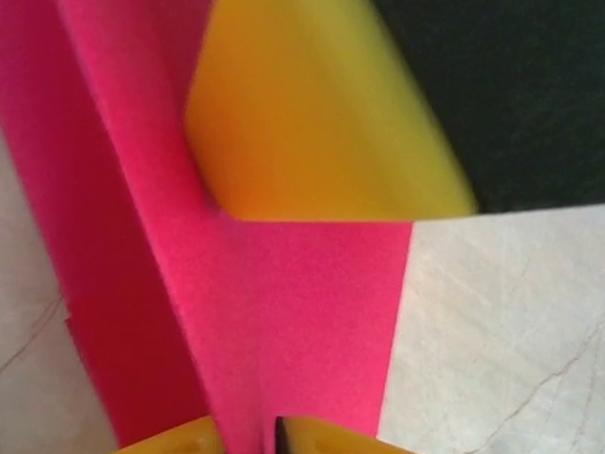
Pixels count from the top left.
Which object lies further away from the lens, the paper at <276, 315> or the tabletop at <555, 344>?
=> tabletop
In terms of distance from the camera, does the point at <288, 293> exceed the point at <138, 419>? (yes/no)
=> Yes
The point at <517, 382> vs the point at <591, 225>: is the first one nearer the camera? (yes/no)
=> Yes
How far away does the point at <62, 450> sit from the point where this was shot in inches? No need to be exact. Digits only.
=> 3
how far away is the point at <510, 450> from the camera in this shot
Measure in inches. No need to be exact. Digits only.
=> 5
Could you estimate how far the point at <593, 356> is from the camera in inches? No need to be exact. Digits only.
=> 7
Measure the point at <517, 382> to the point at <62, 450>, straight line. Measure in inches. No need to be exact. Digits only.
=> 4
